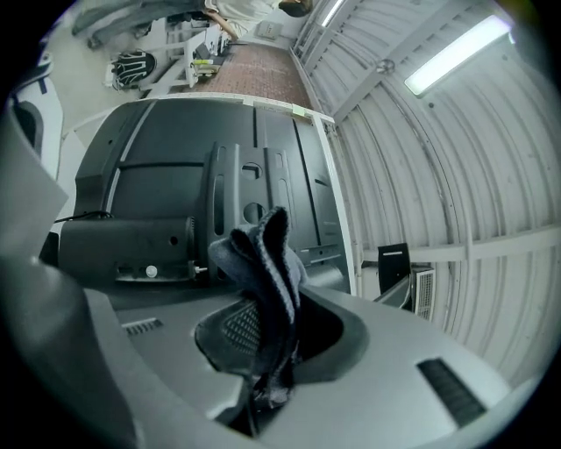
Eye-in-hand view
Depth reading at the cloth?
2.9 in

